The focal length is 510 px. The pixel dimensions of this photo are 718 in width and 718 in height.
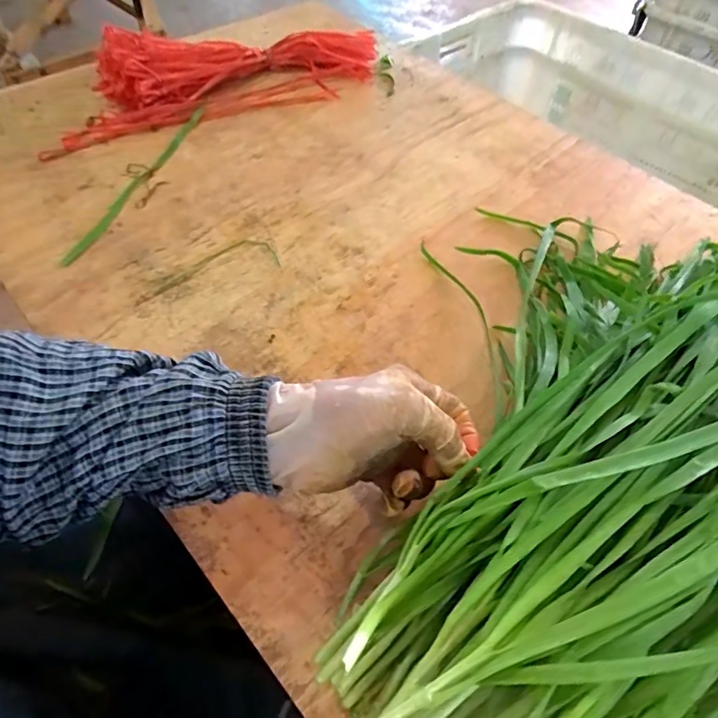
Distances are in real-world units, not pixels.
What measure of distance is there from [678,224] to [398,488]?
0.457 metres

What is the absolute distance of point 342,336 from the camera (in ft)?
1.374

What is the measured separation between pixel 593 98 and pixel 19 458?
113.4 centimetres

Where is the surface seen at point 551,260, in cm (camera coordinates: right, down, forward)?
(17.6, -9.0, 47.0)

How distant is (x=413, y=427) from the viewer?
250mm

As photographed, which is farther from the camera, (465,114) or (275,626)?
(465,114)

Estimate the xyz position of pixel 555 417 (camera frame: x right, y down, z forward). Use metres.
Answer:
(0.106, 0.031, 0.276)

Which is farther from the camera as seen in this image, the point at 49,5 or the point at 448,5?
the point at 448,5

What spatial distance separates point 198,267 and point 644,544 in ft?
1.272

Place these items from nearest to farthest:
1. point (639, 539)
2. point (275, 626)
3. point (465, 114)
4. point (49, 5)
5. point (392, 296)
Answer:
point (639, 539)
point (275, 626)
point (392, 296)
point (465, 114)
point (49, 5)

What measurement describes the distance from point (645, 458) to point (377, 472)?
5.39 inches

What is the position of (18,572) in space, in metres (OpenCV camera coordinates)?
(-0.242, 0.152, 0.365)

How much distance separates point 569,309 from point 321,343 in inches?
7.72

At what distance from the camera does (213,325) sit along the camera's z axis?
0.420 meters

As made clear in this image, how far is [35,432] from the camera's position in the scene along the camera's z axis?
0.245 metres

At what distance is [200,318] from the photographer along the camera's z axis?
0.423 m

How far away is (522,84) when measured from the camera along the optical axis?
111.0 cm

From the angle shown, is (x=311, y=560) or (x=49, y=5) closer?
(x=311, y=560)

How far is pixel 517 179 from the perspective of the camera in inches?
21.93

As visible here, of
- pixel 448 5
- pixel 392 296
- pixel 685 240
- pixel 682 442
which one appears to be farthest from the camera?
pixel 448 5

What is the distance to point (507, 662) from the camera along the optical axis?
0.614 ft

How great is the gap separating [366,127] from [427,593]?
0.522 meters

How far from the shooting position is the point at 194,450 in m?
0.248
